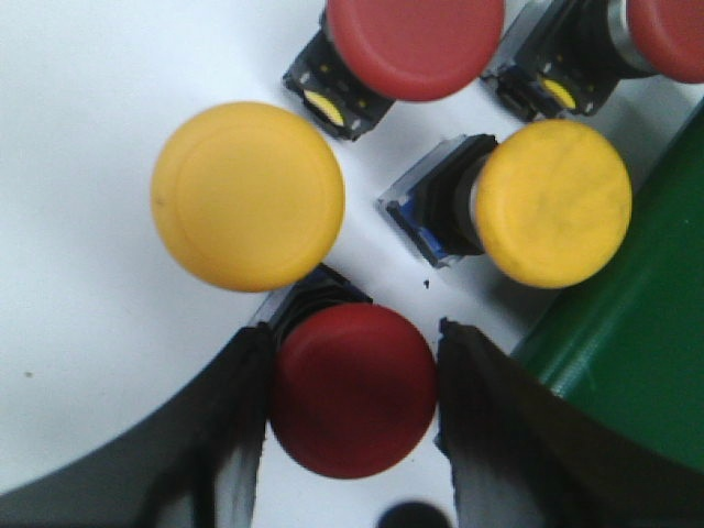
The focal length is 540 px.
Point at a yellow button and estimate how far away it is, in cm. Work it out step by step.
Position in the image: (248, 189)
Endpoints: (152, 196), (343, 196)
Size in the image = 343 - 152 = 191 px
True size ≈ 3.7 cm
Distance from the camera = focal length * true size / size in the image = 540 * 3.7 / 191 = 10.5 cm
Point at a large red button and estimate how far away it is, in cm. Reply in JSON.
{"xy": [666, 28], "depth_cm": 12.6}
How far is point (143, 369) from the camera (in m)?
0.178
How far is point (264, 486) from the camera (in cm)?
19.1
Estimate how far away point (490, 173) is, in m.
0.120
